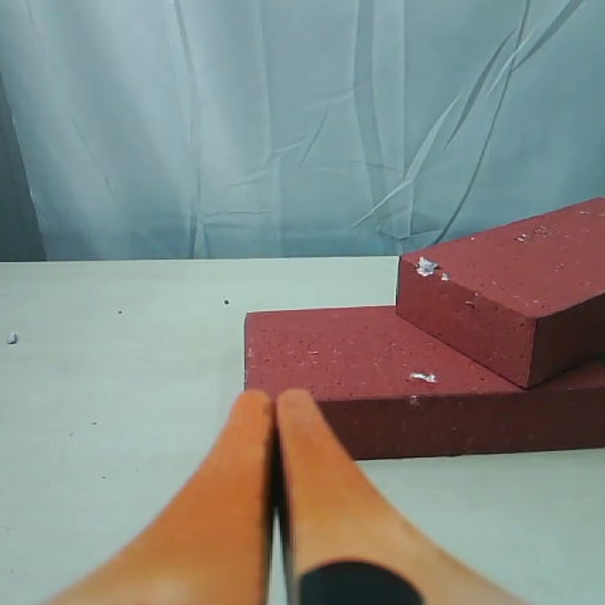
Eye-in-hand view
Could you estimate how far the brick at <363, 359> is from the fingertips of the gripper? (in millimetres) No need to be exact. 315 millimeters.
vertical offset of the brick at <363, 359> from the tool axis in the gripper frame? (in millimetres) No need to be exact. 133 millimeters down.
